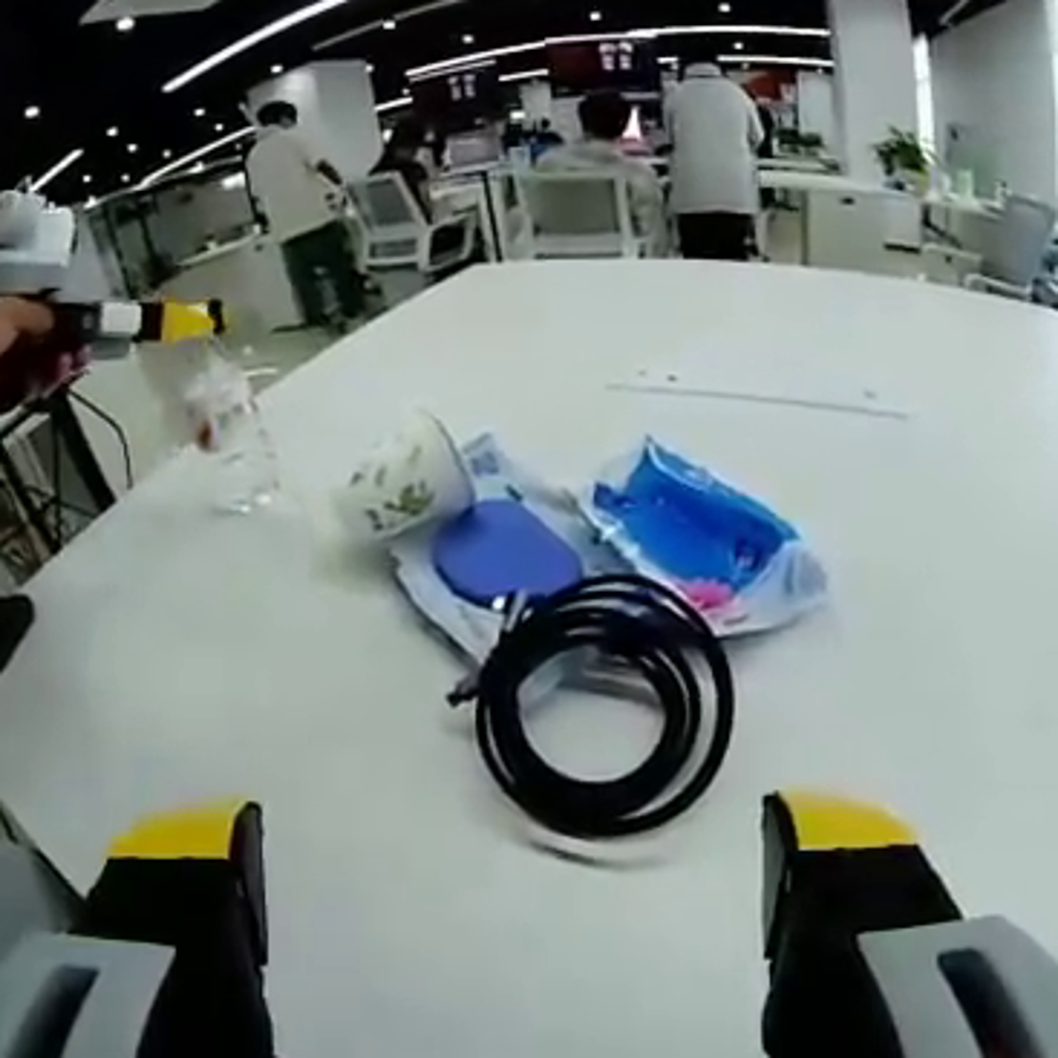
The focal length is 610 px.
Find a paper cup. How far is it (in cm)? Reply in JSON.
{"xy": [413, 479], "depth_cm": 36.8}
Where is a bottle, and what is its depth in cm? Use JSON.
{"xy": [220, 399], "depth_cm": 42.7}
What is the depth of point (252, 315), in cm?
433.8
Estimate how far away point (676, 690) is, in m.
0.261
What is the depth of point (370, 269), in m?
2.983
